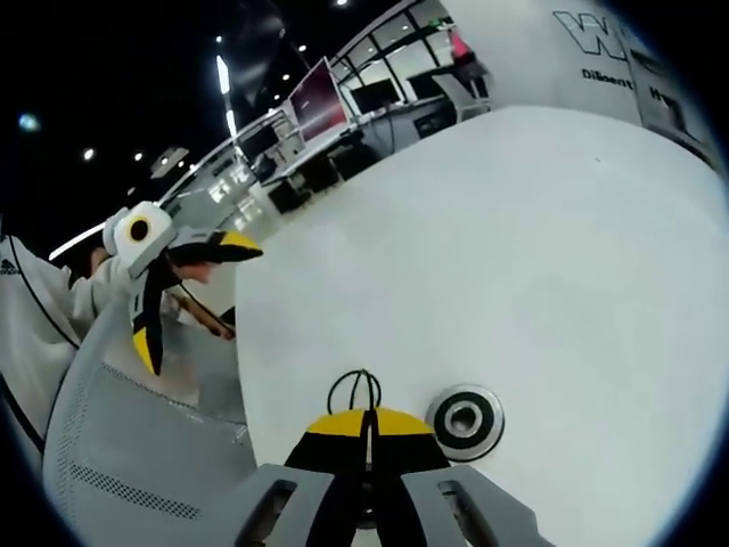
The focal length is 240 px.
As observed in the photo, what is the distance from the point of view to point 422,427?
0.266ft

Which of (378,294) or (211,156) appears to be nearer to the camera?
(378,294)

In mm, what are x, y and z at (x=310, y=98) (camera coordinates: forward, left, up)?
(566, 180, 603)

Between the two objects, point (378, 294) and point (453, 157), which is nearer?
point (378, 294)

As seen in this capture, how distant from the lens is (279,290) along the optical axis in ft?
1.030

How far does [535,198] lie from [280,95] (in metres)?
5.590

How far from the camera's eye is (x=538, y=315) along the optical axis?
0.136 meters

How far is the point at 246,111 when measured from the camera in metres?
3.284

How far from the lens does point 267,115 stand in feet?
12.308

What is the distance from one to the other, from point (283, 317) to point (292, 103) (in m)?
0.851

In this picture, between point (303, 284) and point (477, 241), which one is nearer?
point (477, 241)

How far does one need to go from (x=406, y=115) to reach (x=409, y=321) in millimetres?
2035

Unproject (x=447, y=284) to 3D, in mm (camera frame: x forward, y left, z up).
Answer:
(194, -66, 4)

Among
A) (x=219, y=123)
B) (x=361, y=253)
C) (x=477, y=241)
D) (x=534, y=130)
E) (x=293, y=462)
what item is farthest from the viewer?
(x=219, y=123)

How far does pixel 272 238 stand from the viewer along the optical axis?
498 millimetres

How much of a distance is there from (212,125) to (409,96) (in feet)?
11.608

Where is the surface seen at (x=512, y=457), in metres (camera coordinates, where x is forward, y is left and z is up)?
(0.087, -0.077, -0.089)

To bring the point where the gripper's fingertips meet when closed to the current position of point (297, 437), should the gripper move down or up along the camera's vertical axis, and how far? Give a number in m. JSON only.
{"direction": "down", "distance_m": 0.049}

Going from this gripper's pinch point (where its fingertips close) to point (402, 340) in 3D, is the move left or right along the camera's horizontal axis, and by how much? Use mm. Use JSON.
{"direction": "right", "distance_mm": 22}

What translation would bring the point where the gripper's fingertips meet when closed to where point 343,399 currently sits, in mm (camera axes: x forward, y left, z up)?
(36, 22, -18)

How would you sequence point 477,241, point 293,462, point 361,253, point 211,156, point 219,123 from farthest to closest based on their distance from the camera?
point 211,156, point 219,123, point 361,253, point 477,241, point 293,462

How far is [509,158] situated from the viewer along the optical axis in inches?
12.10

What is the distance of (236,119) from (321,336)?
524.9 cm

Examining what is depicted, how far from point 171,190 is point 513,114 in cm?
567.1

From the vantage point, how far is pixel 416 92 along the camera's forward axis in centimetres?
249.1

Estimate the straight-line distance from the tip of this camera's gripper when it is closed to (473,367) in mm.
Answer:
65

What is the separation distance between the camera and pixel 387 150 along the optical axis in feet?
6.496
